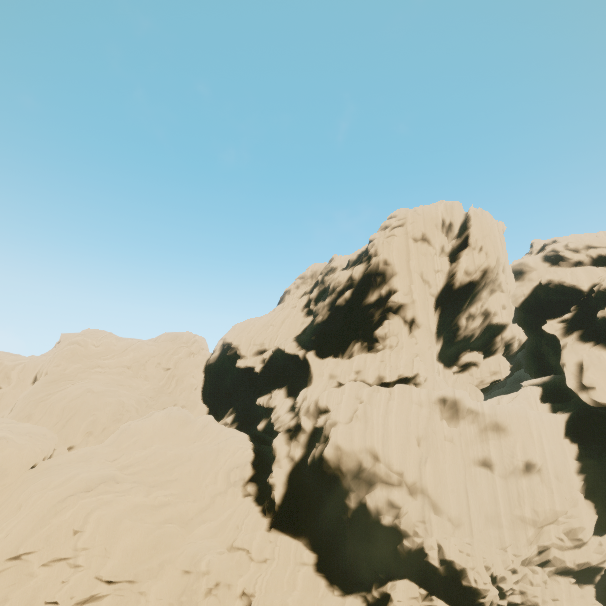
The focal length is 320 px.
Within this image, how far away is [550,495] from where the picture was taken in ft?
70.2

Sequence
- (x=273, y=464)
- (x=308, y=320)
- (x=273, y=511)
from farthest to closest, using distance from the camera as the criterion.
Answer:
(x=308, y=320) > (x=273, y=464) > (x=273, y=511)

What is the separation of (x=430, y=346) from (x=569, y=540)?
16885mm

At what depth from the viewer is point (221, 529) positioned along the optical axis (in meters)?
26.2

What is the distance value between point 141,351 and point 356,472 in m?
37.3

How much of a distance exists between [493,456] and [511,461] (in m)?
1.08

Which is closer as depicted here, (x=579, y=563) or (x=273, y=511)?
(x=579, y=563)

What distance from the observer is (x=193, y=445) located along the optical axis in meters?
32.5

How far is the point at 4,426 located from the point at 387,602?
1278 inches

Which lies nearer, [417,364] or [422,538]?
[422,538]

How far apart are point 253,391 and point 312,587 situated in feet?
71.0

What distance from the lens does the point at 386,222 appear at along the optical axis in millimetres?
35985

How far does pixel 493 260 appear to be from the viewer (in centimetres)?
3253

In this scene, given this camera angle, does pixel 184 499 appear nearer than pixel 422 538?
No

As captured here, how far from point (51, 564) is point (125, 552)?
4.10 m

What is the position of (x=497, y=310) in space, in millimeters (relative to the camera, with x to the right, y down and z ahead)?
(22153, 929, 36864)

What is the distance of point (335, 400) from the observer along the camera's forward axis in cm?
2719

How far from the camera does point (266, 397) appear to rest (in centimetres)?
3719

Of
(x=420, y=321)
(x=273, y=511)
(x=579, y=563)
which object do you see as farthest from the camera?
(x=420, y=321)

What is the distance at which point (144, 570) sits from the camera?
2119 cm

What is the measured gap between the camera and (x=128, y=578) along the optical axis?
20.5 m

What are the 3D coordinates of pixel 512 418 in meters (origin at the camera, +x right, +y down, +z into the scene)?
(15.41, 8.55, 23.78)

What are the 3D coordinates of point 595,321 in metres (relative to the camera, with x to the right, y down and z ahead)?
(29.59, 1.94, 32.89)
